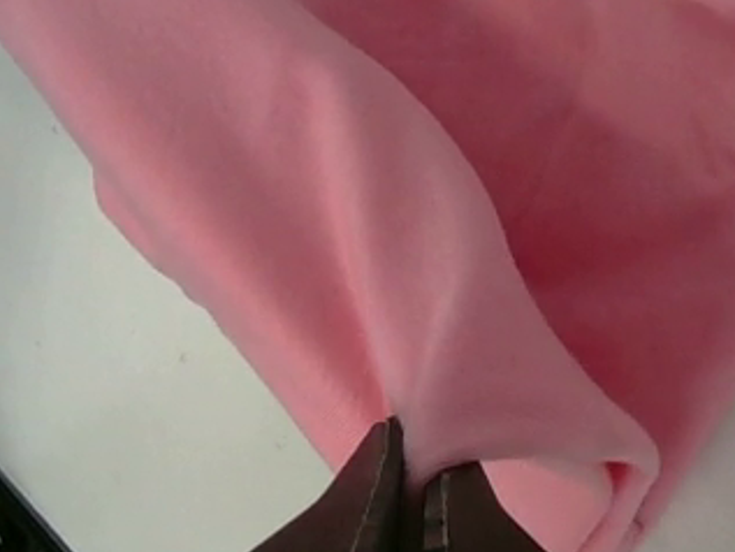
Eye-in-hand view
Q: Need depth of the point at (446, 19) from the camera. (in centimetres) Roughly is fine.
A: The camera is 25 centimetres from the point at (446, 19).
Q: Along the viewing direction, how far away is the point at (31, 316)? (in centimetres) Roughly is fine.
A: I'd estimate 52 centimetres.
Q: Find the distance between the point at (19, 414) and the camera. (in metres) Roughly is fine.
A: About 0.57 metres from the camera.
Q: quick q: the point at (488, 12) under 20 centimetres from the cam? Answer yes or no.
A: no
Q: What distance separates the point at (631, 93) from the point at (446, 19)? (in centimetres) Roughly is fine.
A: approx 6 centimetres
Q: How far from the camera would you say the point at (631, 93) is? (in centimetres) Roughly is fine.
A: Around 22 centimetres.
